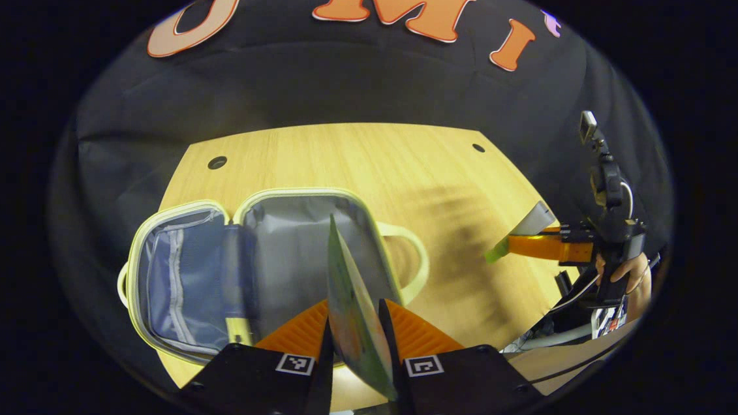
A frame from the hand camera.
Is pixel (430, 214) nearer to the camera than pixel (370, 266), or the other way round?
pixel (370, 266)
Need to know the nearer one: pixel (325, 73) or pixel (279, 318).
pixel (279, 318)
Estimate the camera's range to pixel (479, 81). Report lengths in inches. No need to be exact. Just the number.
20
